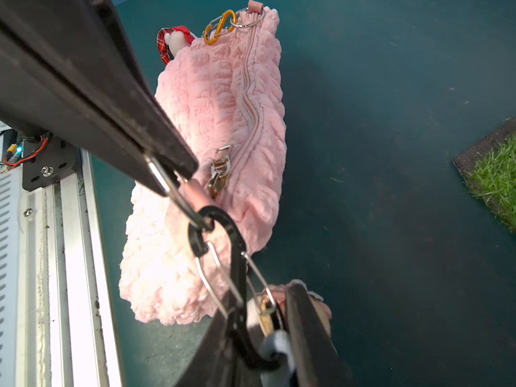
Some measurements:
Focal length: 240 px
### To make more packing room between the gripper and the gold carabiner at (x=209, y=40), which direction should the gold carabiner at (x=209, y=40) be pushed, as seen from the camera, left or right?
left

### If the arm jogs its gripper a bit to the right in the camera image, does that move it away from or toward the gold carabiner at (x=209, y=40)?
away from

